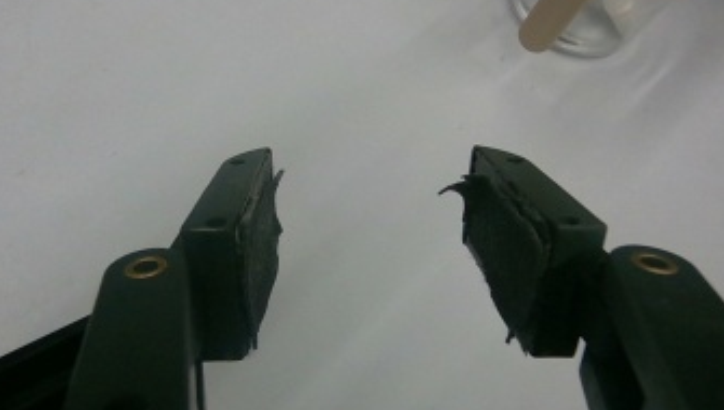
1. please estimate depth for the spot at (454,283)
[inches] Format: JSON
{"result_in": 7.9}
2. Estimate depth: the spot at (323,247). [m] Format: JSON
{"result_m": 0.197}
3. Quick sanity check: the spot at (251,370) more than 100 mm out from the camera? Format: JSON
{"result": true}
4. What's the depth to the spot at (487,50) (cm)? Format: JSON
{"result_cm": 25.8}
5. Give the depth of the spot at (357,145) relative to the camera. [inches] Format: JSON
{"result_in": 8.6}
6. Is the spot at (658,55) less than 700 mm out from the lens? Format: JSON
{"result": true}
